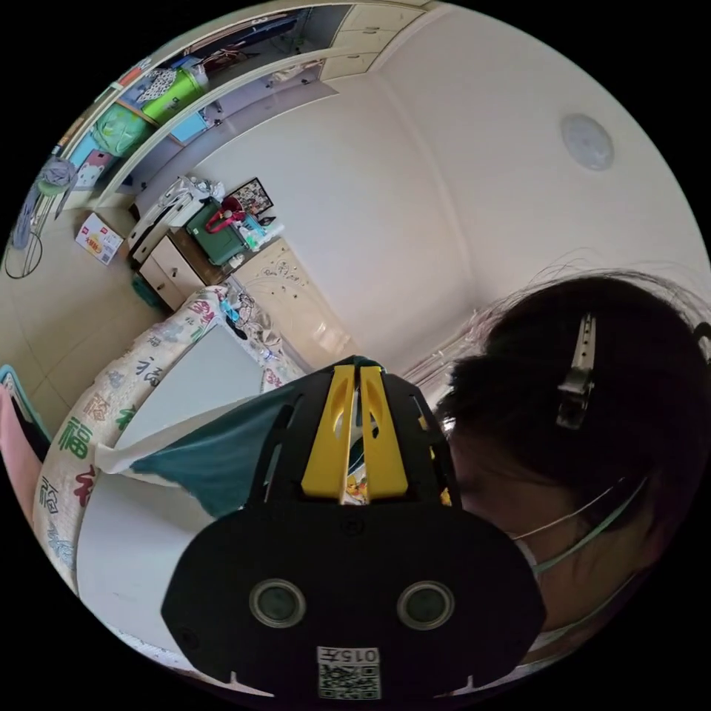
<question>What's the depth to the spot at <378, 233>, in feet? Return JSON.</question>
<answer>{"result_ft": 8.6}</answer>
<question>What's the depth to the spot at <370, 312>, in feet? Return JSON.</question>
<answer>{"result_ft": 10.8}</answer>
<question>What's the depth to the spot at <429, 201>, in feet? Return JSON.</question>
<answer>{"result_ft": 8.1}</answer>
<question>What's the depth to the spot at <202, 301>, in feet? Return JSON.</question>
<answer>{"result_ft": 4.7}</answer>
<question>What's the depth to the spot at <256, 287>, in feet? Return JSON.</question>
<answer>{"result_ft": 7.7}</answer>
